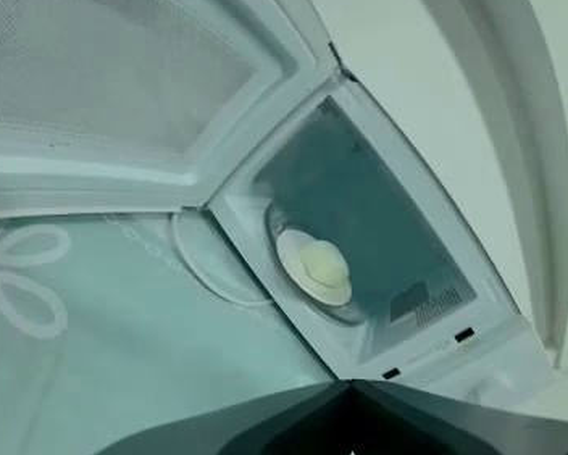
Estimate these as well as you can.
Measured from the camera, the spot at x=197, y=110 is two hundred twelve millimetres away.
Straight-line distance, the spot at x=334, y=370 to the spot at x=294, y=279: one hundred thirty-three millimetres.
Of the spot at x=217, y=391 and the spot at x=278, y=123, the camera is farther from the spot at x=278, y=123.
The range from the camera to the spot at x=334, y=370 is two hundred eighty-one millimetres.
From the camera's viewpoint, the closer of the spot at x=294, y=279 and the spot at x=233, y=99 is the spot at x=233, y=99.
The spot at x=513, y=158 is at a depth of five hundred thirty-eight millimetres.
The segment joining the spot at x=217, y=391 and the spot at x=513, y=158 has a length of nine hundred seventeen millimetres.
